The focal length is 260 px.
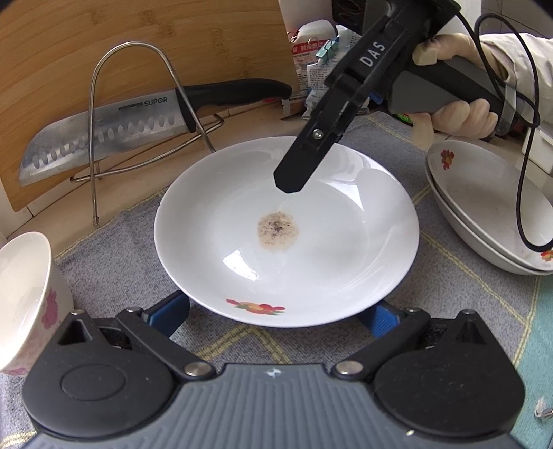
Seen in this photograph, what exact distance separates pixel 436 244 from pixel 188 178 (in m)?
0.201

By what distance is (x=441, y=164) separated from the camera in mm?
217

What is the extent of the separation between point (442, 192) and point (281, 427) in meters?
0.193

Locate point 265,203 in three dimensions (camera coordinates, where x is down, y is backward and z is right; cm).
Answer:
(-2.2, -20.2, -0.6)

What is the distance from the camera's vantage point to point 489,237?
0.133 m

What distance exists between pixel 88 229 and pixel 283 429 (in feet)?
0.808

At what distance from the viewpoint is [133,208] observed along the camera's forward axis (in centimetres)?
21.7

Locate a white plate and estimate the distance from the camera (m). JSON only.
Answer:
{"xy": [287, 242], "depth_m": 0.179}

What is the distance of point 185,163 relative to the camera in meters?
0.266

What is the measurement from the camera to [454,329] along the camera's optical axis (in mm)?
72

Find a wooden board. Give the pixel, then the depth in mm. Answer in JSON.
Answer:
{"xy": [104, 41], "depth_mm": 148}

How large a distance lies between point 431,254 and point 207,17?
309 millimetres

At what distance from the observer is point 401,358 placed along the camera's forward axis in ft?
0.198

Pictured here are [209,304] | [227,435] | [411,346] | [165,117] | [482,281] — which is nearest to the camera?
[227,435]

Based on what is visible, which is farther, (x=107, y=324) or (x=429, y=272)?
(x=429, y=272)

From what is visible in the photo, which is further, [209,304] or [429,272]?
[429,272]

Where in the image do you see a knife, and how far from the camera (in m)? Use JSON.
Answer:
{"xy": [104, 135], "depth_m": 0.181}

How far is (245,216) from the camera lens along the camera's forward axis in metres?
0.194

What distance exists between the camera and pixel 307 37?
304mm

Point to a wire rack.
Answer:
(91, 121)

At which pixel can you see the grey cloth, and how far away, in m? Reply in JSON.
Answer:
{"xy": [114, 263], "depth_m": 0.176}

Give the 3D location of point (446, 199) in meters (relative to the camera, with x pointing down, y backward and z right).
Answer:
(-0.025, -0.163, 0.131)

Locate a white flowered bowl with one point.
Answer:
(24, 301)
